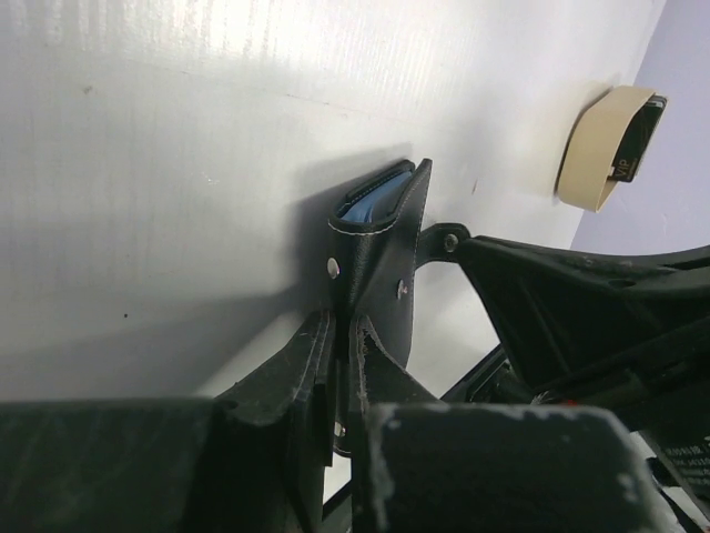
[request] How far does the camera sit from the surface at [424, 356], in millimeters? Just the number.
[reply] 304
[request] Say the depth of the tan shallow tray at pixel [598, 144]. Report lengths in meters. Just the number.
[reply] 0.402
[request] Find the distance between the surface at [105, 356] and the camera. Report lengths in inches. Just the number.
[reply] 4.1
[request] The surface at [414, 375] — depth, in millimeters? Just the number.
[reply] 300
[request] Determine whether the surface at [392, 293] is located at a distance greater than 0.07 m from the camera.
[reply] yep
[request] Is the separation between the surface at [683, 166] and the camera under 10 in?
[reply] nope
